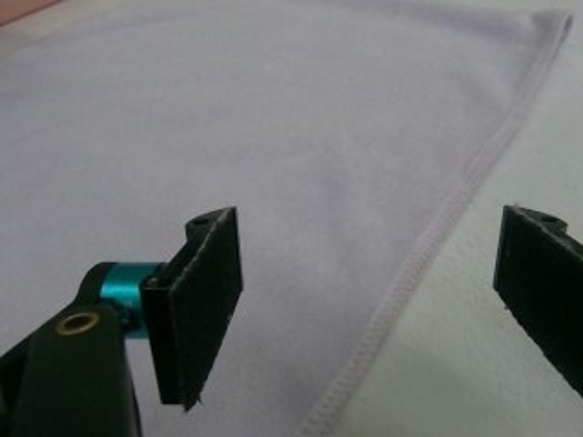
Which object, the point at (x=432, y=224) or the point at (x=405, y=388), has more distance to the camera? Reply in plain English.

I'd go with the point at (x=432, y=224).

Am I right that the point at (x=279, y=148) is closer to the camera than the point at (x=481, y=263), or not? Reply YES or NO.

NO

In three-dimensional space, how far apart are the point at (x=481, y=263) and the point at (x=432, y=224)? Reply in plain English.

Somewhere around 2.6 centimeters.

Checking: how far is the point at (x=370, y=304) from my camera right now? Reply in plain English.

Roughly 14.5 centimeters.

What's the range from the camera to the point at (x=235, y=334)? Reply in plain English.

14.8 centimeters, roughly.

